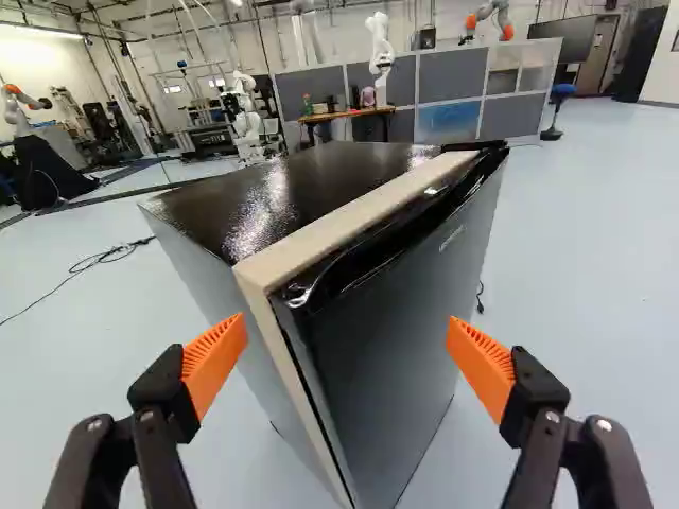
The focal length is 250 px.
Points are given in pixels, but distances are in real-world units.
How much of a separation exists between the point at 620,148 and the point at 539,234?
2.739m

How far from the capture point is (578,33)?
5.857 m

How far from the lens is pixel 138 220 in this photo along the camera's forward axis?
9.107 feet

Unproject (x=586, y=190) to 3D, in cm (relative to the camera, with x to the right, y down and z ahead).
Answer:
(204.9, -64.0, 216.1)

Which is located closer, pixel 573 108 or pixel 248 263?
pixel 248 263

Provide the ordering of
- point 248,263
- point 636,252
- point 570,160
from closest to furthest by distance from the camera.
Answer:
point 248,263, point 636,252, point 570,160

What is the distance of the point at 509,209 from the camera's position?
2023mm

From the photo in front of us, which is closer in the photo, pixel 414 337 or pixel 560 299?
pixel 414 337

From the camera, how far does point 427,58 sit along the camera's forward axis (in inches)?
115.62

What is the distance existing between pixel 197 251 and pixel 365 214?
180 millimetres

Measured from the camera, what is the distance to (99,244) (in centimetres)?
235.2

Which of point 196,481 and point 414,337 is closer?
point 414,337

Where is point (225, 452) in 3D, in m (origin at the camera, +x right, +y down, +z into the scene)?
(-0.402, 0.608, 0.809)

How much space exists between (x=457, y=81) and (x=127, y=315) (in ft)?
13.100

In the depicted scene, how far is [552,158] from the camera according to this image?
2970mm

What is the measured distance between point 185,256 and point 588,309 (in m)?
1.544

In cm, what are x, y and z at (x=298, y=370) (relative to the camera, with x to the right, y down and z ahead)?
(-4.7, 9.9, 23.5)

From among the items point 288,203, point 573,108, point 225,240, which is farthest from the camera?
point 573,108

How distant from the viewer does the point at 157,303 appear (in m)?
1.507

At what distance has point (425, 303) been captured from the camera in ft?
1.100

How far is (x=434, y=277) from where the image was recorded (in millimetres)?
328

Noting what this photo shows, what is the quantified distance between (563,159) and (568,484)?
3.433 m

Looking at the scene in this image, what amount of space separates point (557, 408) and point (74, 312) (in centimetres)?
230.5
